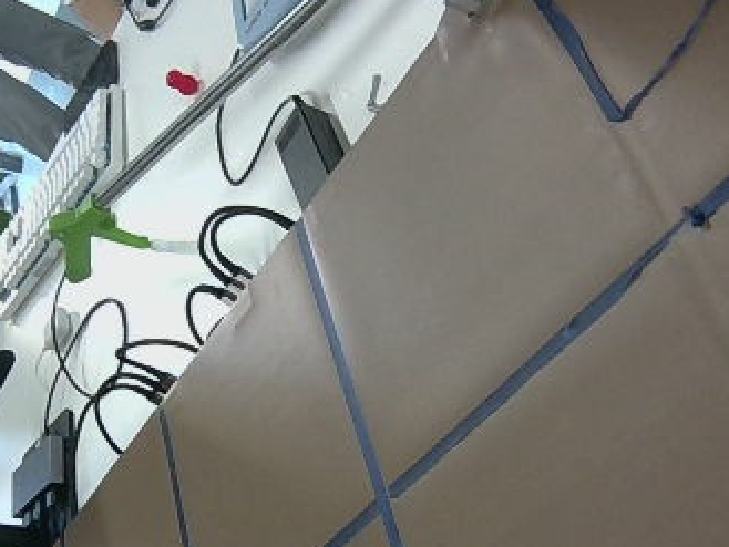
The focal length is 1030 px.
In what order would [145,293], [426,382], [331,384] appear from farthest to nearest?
[145,293] → [331,384] → [426,382]

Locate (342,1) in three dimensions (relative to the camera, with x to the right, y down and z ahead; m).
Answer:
(-0.020, -0.235, 0.919)

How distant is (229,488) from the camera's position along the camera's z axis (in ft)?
2.52

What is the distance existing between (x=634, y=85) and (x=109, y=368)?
2.637ft

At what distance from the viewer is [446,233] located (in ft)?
2.04

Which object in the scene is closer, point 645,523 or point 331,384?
point 645,523

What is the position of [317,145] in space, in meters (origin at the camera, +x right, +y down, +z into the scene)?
(-0.039, -0.105, 0.857)

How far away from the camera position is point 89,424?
46.07 inches

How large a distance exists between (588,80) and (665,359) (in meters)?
0.16

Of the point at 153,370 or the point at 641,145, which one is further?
the point at 153,370

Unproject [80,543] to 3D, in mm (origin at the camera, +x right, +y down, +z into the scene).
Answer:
(-279, 265, 980)

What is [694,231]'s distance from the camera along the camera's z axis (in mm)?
482

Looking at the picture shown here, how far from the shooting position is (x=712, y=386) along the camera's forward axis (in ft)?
1.50

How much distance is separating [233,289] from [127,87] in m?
0.52

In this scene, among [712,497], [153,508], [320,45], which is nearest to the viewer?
[712,497]

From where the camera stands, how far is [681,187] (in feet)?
1.62

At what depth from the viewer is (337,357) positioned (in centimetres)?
69.0

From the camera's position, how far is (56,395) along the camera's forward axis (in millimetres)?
1303

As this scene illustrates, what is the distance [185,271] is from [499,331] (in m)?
0.57

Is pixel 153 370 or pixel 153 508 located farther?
pixel 153 370

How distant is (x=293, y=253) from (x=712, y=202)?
0.35 metres

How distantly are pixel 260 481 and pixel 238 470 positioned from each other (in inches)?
1.39

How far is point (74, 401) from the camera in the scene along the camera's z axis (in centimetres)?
125.0
